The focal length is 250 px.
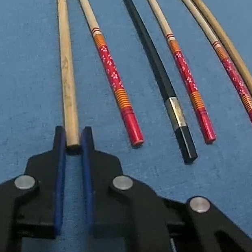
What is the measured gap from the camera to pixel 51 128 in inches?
5.16

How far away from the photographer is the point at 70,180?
12.1 cm

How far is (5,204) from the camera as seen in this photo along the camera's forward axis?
0.215ft

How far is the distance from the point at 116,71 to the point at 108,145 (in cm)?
4.9

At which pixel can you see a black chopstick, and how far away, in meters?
(152,56), 0.170 meters

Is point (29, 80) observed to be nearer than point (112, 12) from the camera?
Yes

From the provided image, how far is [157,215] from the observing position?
0.071m

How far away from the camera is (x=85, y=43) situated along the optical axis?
16.5cm

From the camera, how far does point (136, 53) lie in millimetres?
172

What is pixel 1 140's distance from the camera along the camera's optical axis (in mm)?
120

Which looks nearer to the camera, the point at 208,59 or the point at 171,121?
the point at 171,121

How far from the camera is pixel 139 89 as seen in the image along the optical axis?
0.157 m

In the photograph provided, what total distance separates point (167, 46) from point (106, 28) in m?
0.049

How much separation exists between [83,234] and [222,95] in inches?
5.15

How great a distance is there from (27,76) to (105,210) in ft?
0.336

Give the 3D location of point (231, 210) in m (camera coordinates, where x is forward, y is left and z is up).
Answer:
(0.135, -0.064, -0.052)

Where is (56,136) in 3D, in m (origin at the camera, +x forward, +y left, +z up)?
(0.114, 0.032, -0.006)
